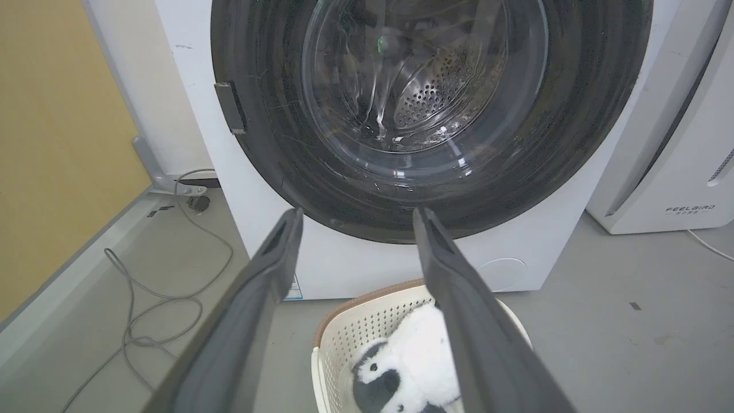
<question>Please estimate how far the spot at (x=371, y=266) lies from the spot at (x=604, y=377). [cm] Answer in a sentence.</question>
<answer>Going straight from the spot at (x=371, y=266) to the spot at (x=604, y=377) covers 47.8 centimeters.</answer>
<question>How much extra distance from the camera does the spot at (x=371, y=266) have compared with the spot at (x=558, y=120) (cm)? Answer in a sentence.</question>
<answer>Behind the spot at (x=558, y=120), at a greater camera distance, sits the spot at (x=371, y=266), by 20.1 centimeters.</answer>
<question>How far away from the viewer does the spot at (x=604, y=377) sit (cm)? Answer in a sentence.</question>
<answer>The spot at (x=604, y=377) has a depth from the camera of 48.6 centimeters.</answer>
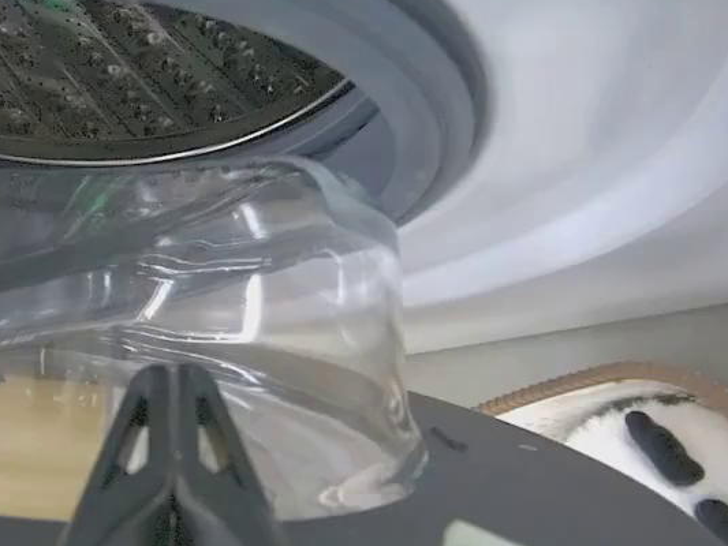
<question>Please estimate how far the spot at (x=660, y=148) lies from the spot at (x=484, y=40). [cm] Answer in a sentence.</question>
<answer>Going straight from the spot at (x=660, y=148) to the spot at (x=484, y=40) covers 10.4 centimeters.</answer>
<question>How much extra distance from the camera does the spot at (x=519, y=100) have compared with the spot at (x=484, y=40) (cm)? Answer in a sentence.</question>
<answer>Behind the spot at (x=484, y=40), at a greater camera distance, sits the spot at (x=519, y=100), by 3.6 centimeters.</answer>
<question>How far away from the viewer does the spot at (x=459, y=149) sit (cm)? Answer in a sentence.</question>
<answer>The spot at (x=459, y=149) has a depth from the camera of 27.2 centimeters.</answer>
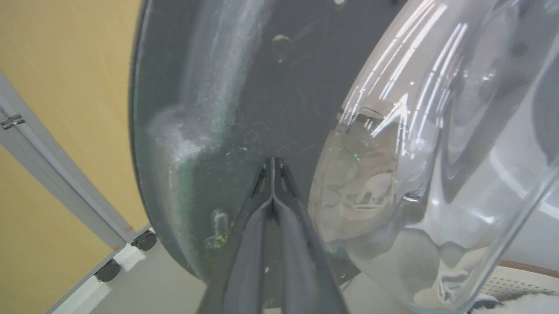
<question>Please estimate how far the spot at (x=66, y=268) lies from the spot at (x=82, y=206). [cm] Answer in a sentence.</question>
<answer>Going straight from the spot at (x=66, y=268) to the spot at (x=82, y=206) covers 19.5 centimeters.</answer>
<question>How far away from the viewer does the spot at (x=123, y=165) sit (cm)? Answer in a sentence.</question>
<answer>The spot at (x=123, y=165) has a depth from the camera of 61.8 centimeters.</answer>
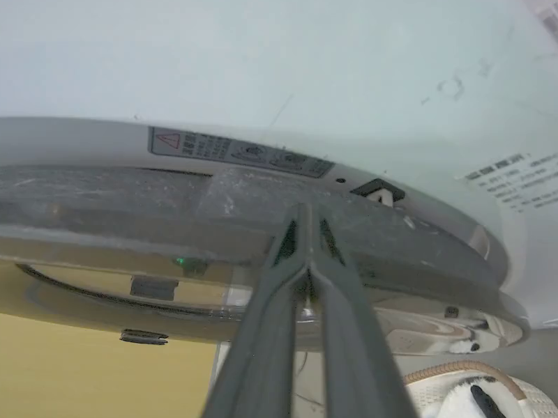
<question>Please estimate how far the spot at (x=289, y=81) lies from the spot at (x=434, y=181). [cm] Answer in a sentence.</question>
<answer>Going straight from the spot at (x=289, y=81) to the spot at (x=434, y=181) covers 6.9 centimeters.</answer>
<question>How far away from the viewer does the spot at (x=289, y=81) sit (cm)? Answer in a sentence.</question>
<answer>The spot at (x=289, y=81) has a depth from the camera of 8.8 centimeters.</answer>
